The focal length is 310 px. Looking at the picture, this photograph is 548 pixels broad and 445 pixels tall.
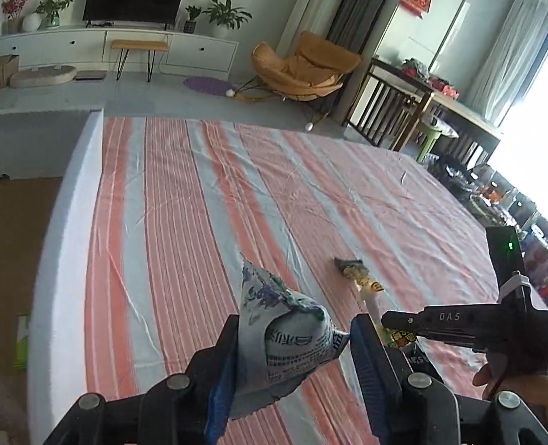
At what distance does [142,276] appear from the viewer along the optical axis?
0.298m

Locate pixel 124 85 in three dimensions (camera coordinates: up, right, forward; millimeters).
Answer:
(1077, -1178, 2043)

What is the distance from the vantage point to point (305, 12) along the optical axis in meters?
2.389

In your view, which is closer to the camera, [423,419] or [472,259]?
[423,419]

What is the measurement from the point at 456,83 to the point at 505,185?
99.23 inches

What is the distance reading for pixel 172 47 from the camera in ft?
7.541

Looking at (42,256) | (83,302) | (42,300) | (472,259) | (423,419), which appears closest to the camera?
(423,419)

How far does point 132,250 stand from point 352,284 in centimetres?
27.4

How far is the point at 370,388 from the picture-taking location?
0.080 meters

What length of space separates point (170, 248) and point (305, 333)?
0.277 m

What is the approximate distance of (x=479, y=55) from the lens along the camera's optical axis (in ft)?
8.500

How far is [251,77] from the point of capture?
113.00 inches

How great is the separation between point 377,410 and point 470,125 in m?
3.492

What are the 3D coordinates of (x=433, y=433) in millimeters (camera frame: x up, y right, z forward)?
(-47, 35, 50)

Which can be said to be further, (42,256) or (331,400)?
(331,400)

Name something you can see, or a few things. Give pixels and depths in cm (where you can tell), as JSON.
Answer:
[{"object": "striped tablecloth", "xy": [173, 220], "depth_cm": 37.6}, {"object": "open white-walled cardboard box", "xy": [63, 220], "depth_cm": 19.2}, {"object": "cluttered side table", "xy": [444, 110]}]

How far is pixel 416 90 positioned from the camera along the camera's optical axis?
2.259 m

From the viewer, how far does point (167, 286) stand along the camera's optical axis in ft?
0.986
